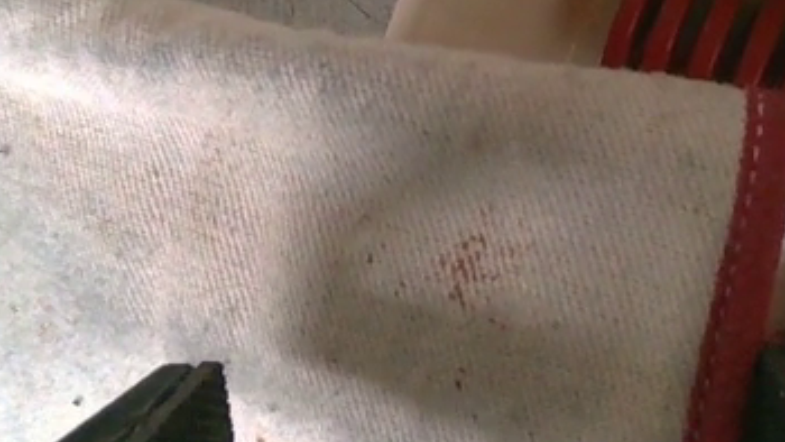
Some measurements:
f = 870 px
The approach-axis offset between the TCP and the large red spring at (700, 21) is 6.5 centimeters.
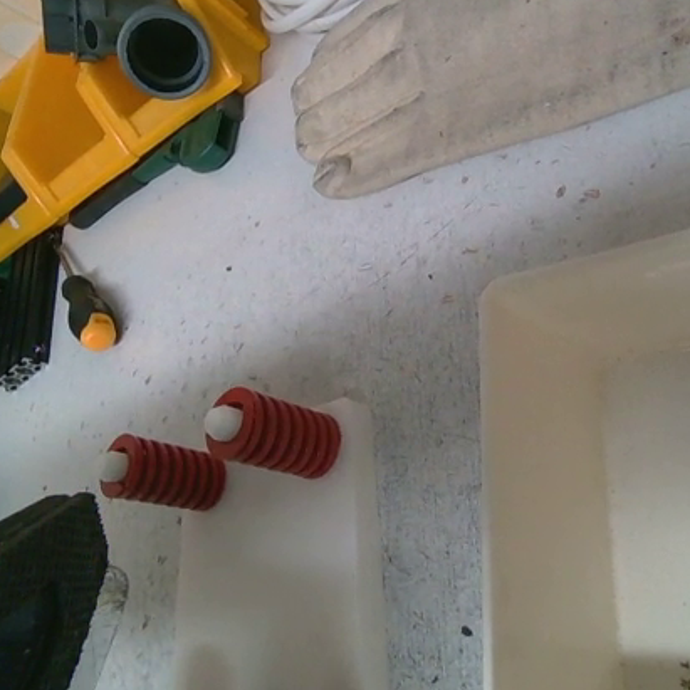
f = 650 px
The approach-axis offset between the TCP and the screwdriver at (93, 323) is 32.6 centimeters.
